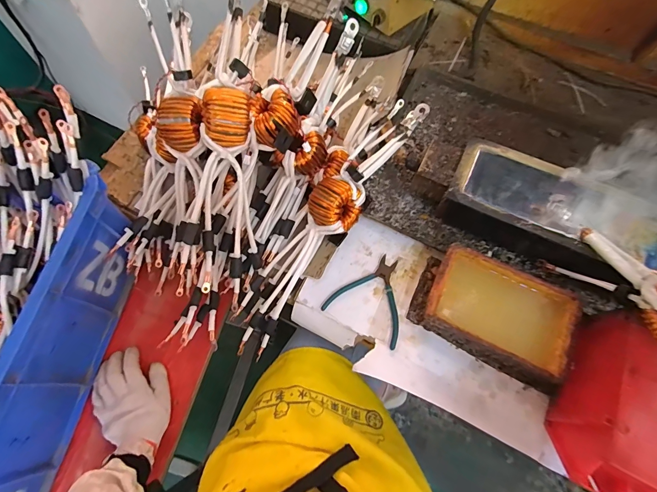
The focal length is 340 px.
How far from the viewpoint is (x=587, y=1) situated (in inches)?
29.24

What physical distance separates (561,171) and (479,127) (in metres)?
0.218

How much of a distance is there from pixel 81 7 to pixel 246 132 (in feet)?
2.955

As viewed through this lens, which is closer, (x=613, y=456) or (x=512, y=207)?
(x=613, y=456)

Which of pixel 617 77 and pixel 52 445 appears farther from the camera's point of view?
pixel 617 77

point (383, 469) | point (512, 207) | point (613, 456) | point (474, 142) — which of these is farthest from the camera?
point (474, 142)

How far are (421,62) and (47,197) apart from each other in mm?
801

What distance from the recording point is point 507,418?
0.506 metres

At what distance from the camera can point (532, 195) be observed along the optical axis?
55.3cm

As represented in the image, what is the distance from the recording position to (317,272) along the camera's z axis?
570mm

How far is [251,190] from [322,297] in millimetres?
232

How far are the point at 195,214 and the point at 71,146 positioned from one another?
185 millimetres

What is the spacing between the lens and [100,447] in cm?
54.3

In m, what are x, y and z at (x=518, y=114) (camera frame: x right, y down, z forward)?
(0.402, -0.280, 0.741)

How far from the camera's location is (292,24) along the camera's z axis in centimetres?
59.4

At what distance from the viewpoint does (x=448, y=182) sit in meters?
0.569

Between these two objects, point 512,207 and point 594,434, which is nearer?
point 594,434

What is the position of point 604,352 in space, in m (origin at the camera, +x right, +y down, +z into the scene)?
(0.373, 0.143, 0.475)

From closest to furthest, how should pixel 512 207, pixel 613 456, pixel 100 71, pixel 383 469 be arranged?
1. pixel 613 456
2. pixel 383 469
3. pixel 512 207
4. pixel 100 71

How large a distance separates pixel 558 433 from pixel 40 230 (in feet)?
2.632

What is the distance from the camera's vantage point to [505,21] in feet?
2.727

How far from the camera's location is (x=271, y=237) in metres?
0.587

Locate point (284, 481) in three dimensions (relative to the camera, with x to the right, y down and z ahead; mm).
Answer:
(-57, 305, 438)
